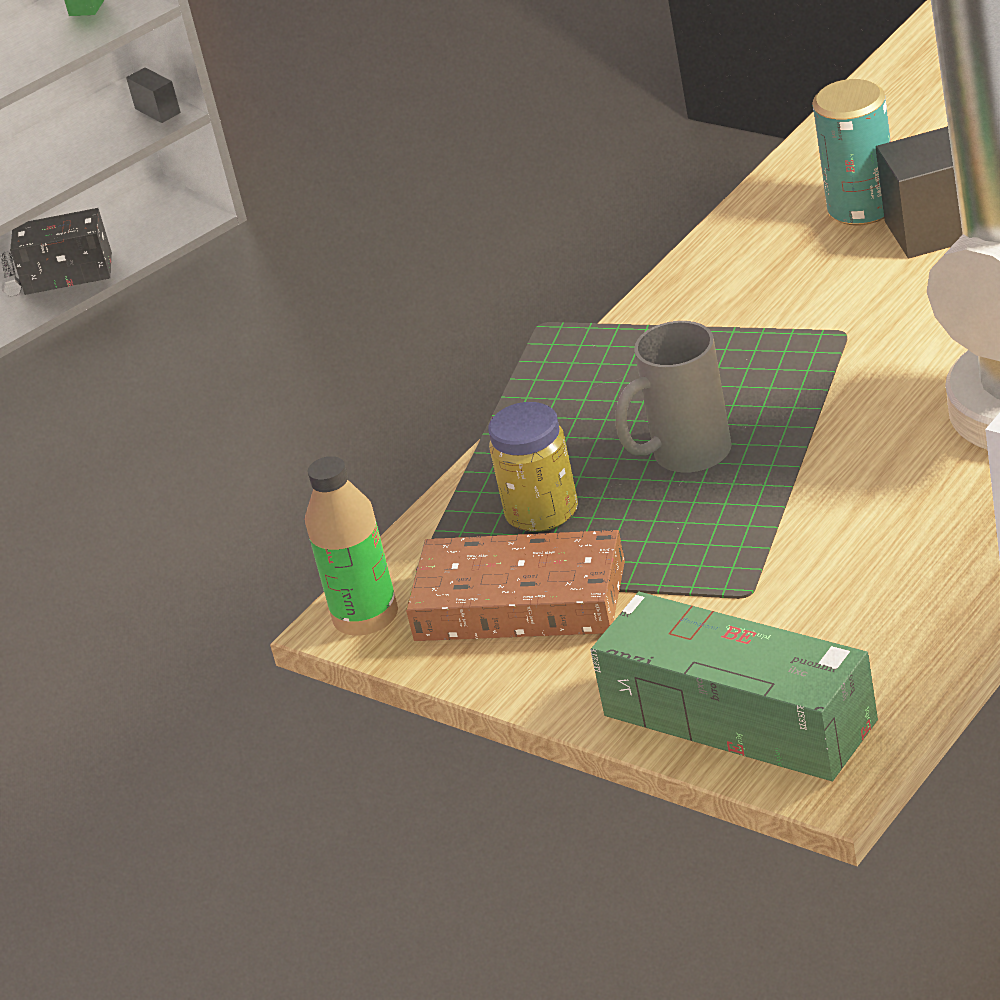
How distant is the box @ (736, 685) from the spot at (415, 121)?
About 2.37 m.
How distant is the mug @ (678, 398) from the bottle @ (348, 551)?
About 0.31 m.
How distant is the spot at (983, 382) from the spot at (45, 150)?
About 2.03 m.
